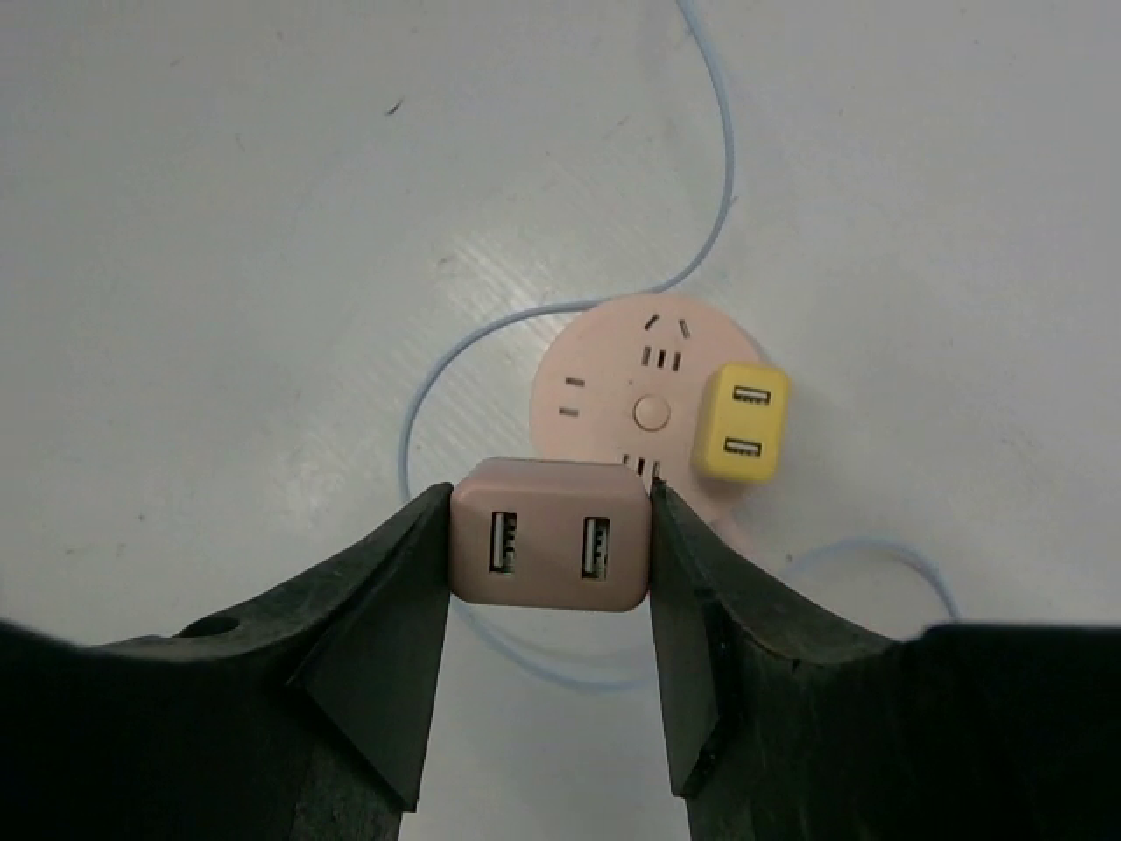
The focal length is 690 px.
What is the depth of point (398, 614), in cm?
10.2
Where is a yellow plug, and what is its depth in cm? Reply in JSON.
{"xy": [741, 421], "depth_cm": 23.5}
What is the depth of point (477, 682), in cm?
30.2
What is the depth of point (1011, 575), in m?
0.299
